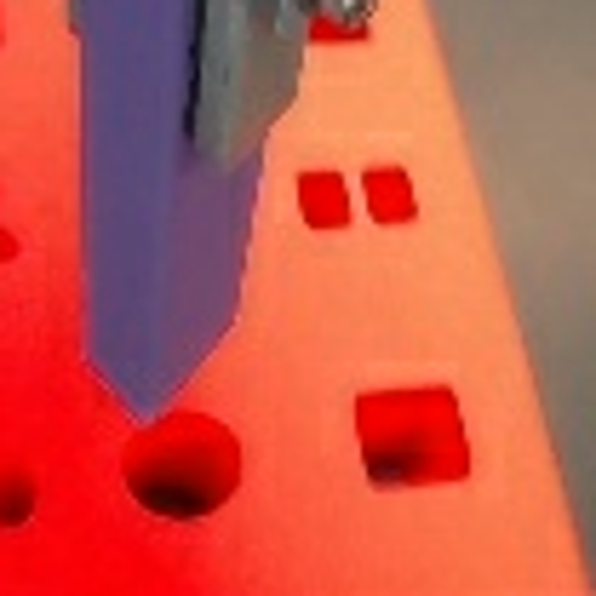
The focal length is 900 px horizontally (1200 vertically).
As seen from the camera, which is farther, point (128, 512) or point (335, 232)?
point (335, 232)

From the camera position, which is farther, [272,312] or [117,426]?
[272,312]

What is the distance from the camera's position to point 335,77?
0.349 metres

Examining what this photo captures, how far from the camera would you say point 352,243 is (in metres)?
0.323

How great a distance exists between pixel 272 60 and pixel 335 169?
212 millimetres

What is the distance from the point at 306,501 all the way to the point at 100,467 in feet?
0.208

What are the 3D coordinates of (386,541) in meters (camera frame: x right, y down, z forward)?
(0.026, 0.055, 0.285)

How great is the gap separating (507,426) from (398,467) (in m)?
0.042

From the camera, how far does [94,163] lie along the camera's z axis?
0.148 m

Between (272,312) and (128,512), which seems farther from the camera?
(272,312)

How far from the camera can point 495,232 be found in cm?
40.3

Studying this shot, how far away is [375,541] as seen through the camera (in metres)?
0.284

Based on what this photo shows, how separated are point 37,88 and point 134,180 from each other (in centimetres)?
19.0

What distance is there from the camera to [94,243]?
16.2 centimetres

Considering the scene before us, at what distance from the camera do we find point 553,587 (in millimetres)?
294

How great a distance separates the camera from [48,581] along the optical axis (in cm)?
25.3

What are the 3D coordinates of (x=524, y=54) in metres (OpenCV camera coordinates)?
(0.105, -0.087, 0.447)

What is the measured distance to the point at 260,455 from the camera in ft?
0.933

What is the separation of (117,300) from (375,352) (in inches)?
5.99

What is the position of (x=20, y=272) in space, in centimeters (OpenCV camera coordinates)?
(-9.1, -0.6, 28.5)

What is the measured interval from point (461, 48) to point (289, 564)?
0.235 meters
